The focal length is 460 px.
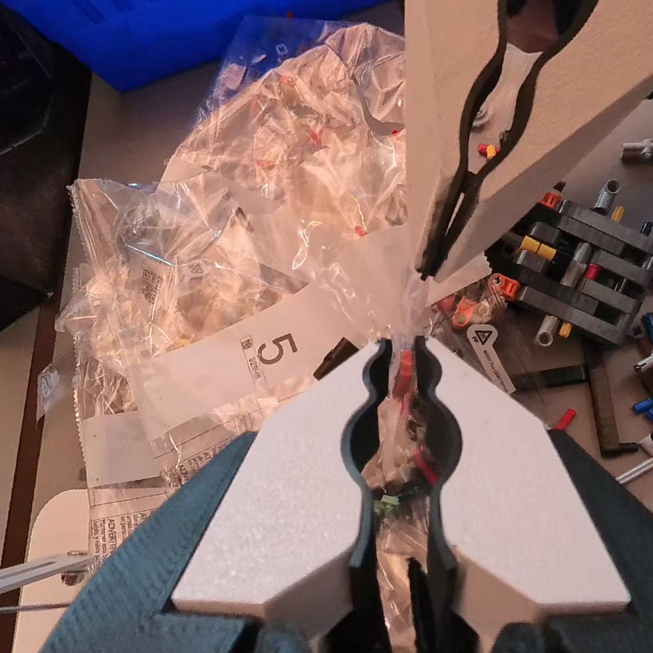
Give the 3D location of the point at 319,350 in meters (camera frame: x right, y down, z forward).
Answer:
(-0.002, 0.014, 0.234)

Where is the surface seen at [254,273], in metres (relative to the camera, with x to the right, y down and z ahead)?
(-0.035, -0.025, 0.259)

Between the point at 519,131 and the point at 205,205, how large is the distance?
0.681 ft

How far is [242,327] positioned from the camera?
0.250 meters

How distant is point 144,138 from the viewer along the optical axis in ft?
1.329

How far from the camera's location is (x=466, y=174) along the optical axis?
0.357 feet

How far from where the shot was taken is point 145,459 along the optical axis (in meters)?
0.279

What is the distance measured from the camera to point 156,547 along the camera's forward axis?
7.2 cm

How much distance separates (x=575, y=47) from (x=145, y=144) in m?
0.366

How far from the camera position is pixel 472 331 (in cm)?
21.1

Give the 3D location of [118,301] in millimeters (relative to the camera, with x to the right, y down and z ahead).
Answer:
(-121, -11, 307)

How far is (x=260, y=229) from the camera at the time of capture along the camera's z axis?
26.4 centimetres

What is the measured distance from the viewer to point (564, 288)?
20.7cm

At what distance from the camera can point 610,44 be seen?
9.3 centimetres
